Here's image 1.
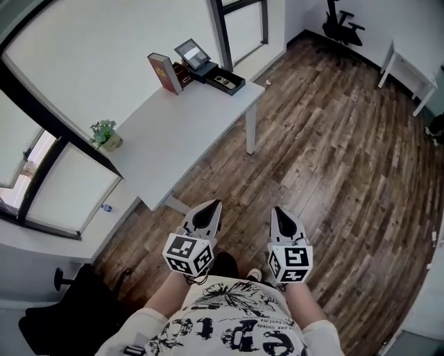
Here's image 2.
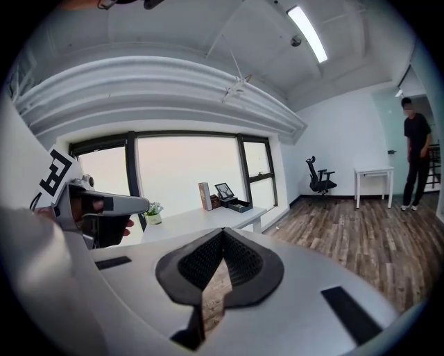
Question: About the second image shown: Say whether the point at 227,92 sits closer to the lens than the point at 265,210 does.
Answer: nope

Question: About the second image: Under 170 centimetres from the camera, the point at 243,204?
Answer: yep

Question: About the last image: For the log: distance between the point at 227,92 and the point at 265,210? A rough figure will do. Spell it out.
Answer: one hundred twenty-nine centimetres

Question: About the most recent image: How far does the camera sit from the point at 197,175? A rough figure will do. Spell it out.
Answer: one hundred forty-eight centimetres

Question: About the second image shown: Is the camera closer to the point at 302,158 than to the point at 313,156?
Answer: nope

